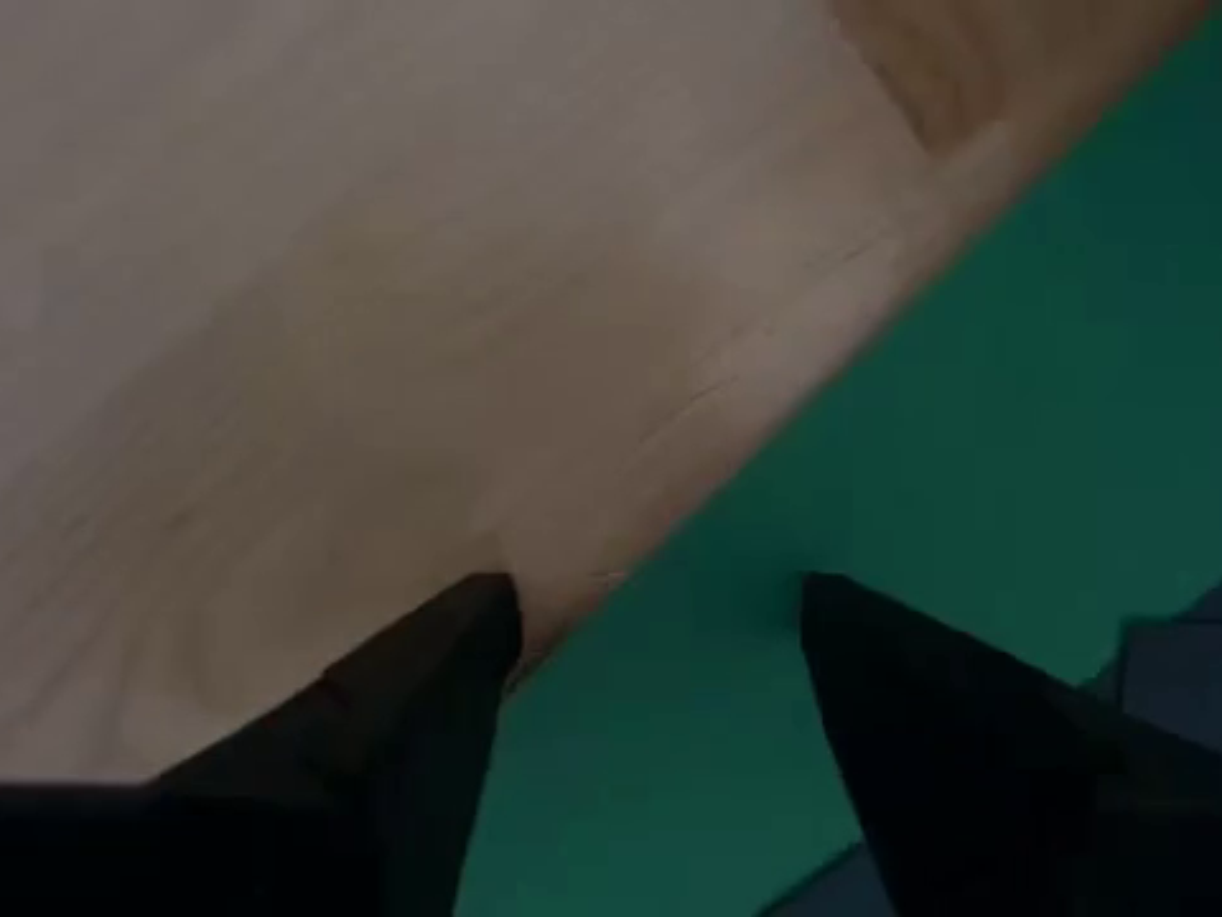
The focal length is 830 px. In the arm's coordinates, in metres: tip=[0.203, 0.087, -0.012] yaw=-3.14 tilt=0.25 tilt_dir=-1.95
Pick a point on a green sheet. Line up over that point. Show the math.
Green sheet: at (1103, 419)
Going straight down, the gripper lands at: (649, 608)
Error right in the picture ≈ 0.062 m
Error up in the picture ≈ 0.025 m
Picture right, in the arm's axes = (cos(yaw), sin(yaw)) = (cos(-3.14), sin(-3.14)) = (-1.000, -0.002)
Picture up, in the arm's axes = (-sin(yaw), cos(yaw)) = (0.002, -1.000)
Move = error right · picture right + error up · picture up = 0.062 · (-1.000, -0.002) + 0.025 · (0.002, -1.000) = (-0.062, -0.025) m
Target = tip + move = (0.203, 0.087) + (-0.062, -0.025) = (0.141, 0.062) m
Length of the move = √((-0.062)² + (-0.025)²) = 0.067 m
Lined up before moving (within 0.02 m)? 0.067 ≥ 0.02, so no
